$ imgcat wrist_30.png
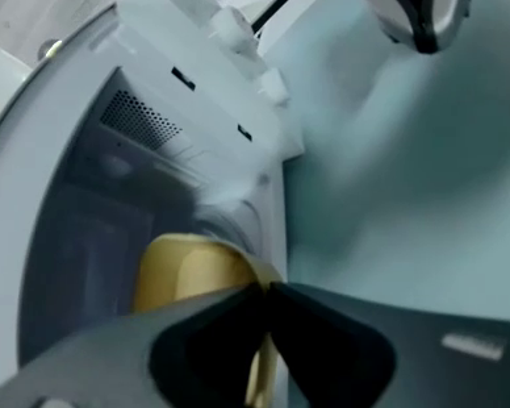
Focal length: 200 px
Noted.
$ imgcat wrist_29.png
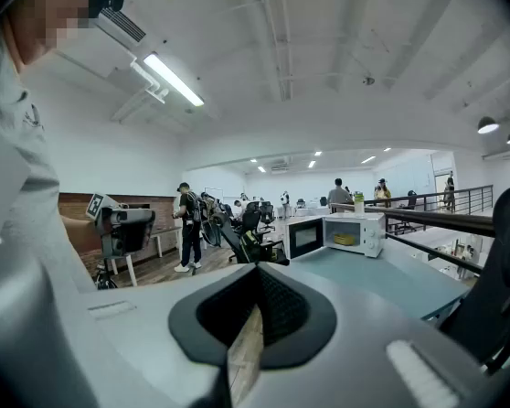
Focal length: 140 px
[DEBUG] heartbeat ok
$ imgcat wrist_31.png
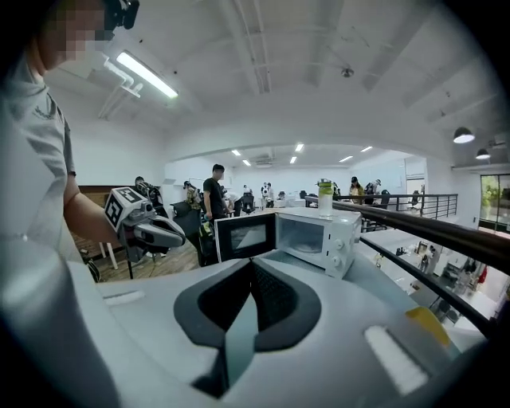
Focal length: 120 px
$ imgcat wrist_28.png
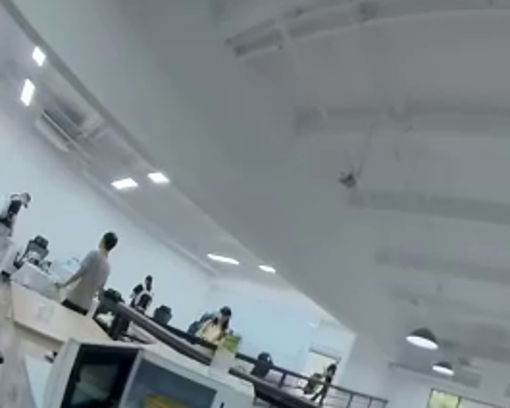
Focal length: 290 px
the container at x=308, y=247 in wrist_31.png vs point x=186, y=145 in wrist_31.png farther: point x=186, y=145 in wrist_31.png
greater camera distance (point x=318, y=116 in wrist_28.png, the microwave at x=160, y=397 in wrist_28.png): point x=318, y=116 in wrist_28.png
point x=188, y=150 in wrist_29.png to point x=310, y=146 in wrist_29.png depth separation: 72.1 centimetres
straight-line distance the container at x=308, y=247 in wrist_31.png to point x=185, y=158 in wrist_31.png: 347.6 centimetres
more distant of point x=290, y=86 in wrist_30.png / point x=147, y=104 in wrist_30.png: point x=290, y=86 in wrist_30.png
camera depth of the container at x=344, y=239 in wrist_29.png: 92.7 centimetres
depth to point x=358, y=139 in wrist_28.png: 341.8 centimetres
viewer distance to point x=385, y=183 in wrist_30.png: 19.9 centimetres
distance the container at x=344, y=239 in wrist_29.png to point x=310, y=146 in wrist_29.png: 239.9 centimetres
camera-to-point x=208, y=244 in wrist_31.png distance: 116.0 centimetres
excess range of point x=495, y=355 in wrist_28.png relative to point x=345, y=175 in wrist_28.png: 123.8 centimetres
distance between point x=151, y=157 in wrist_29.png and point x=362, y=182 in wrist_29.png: 779.2 centimetres
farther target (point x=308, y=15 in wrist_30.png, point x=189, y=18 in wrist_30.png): point x=308, y=15 in wrist_30.png
